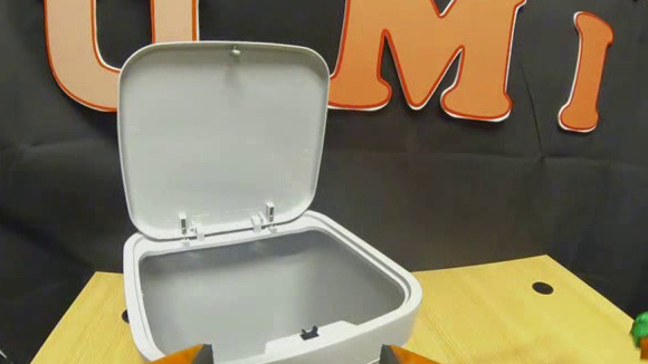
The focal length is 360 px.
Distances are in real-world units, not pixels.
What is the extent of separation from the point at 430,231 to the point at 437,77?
358 millimetres

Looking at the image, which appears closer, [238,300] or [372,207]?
[238,300]

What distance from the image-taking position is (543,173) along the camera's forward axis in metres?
0.705

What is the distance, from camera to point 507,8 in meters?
0.512

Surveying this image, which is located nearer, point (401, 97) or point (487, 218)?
point (401, 97)

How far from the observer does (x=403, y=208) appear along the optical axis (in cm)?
67.9

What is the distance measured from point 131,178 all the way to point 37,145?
37.9 cm

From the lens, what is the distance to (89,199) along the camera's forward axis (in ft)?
1.834

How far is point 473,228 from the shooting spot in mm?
743

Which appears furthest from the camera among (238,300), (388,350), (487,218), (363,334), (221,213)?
(487,218)

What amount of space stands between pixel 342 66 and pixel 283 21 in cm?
11.7

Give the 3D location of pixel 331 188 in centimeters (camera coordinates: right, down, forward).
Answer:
(1.3, 1.2, 62.5)

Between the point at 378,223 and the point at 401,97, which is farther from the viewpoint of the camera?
the point at 378,223

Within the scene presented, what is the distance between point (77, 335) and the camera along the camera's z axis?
1.539 ft

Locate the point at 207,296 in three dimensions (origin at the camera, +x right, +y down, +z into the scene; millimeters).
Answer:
(-137, 155, 389)

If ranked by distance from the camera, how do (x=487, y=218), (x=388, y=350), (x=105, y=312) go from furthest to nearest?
(x=487, y=218) > (x=105, y=312) > (x=388, y=350)

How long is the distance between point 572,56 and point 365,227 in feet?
2.043

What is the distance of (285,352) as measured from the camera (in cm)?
19.3

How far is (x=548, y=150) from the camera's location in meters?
0.676

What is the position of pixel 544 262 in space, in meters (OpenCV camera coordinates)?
(0.624, 0.248, 0.844)

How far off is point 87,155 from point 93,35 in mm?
236

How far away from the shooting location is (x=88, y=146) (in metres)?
0.513

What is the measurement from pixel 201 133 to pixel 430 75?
39.9 centimetres
